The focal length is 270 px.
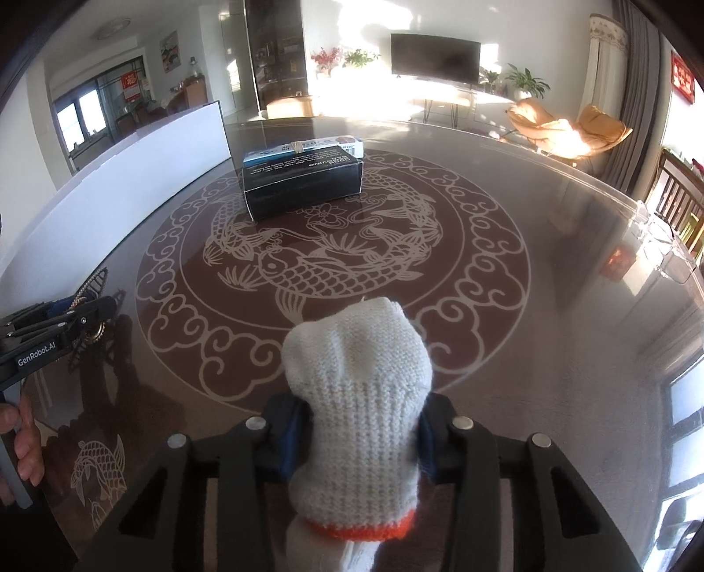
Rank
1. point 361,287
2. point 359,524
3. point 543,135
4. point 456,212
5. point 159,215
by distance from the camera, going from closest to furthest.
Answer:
point 359,524, point 361,287, point 456,212, point 159,215, point 543,135

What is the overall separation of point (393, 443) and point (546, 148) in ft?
6.49

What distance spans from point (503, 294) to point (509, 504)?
0.423 feet

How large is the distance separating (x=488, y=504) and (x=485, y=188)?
0.29m

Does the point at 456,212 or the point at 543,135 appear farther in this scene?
the point at 543,135

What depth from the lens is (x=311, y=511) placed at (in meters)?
0.07

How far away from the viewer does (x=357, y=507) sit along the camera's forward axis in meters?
0.07

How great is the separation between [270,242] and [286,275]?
42 mm

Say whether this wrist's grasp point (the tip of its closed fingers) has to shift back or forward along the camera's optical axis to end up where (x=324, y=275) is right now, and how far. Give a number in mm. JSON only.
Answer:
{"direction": "forward", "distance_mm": 48}

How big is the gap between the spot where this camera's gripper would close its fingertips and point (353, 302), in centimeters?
4.9

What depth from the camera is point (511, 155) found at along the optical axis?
1.103 feet

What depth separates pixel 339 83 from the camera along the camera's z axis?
7.355 ft

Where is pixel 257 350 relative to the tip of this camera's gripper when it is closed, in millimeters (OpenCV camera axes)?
(-57, -9, 15)

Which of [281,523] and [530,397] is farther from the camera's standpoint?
[530,397]

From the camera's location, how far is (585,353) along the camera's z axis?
0.419 ft

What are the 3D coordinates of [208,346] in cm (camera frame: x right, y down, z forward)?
(-9.0, 2.7, 14.6)

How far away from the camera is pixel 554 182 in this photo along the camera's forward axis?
285mm

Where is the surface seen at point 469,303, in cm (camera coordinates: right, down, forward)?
(7.0, 0.1, 15.9)

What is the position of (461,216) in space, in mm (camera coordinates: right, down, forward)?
(92, -75, 219)

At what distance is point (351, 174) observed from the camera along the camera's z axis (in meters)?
0.22

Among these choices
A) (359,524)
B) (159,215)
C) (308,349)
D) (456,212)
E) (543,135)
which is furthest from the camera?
(543,135)

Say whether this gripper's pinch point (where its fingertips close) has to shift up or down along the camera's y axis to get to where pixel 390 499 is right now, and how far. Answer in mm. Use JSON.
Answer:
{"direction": "down", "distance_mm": 30}

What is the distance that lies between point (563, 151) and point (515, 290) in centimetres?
183.8

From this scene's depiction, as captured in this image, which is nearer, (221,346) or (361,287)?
(221,346)

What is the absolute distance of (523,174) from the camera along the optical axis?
0.29 m

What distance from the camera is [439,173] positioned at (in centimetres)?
27.4

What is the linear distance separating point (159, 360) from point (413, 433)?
0.16 metres
